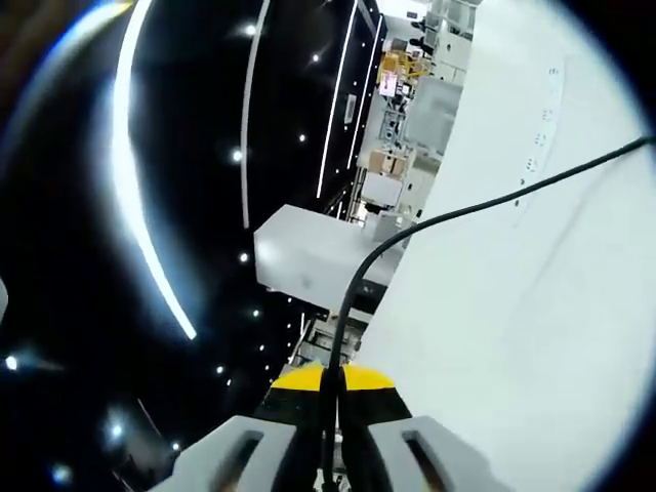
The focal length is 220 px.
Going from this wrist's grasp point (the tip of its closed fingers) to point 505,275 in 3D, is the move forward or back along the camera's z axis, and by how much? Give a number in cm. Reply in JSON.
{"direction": "forward", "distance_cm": 8.4}

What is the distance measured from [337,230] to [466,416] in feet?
10.477

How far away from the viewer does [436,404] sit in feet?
0.826

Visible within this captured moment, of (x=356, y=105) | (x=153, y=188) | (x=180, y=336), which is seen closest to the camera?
(x=153, y=188)

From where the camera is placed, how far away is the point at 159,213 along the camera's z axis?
65.72 inches

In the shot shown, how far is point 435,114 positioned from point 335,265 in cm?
216.7

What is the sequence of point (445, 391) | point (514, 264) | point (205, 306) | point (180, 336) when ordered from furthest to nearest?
point (205, 306) → point (180, 336) → point (445, 391) → point (514, 264)

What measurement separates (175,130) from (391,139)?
4.363 meters

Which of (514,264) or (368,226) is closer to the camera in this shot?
(514,264)

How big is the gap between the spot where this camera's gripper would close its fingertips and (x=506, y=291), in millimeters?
218

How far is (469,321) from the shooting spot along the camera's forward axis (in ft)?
0.877

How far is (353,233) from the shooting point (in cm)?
329.3

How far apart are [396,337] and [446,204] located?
1.430 ft

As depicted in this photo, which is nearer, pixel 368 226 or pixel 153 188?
pixel 153 188

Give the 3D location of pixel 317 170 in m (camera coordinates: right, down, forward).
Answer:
(-0.305, -1.970, 4.443)

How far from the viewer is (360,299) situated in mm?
2605

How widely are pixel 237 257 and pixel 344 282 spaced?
171.1 cm

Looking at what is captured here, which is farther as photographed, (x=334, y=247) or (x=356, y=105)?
(x=356, y=105)

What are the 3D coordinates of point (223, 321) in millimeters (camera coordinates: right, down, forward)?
(-1792, 1012, 3213)

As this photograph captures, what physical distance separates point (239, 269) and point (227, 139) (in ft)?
6.547

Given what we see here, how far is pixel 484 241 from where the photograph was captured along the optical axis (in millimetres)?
292

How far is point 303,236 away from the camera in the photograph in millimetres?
3048

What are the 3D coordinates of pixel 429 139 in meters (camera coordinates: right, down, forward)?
(0.569, -0.697, 1.013)

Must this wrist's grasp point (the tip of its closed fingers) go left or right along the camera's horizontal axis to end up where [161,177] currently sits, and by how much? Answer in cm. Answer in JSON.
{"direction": "left", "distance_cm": 168.4}

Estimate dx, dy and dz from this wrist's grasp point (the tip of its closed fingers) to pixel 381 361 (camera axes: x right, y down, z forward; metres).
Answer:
(0.168, 0.302, 0.570)

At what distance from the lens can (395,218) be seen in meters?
2.280

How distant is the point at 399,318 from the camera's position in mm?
697
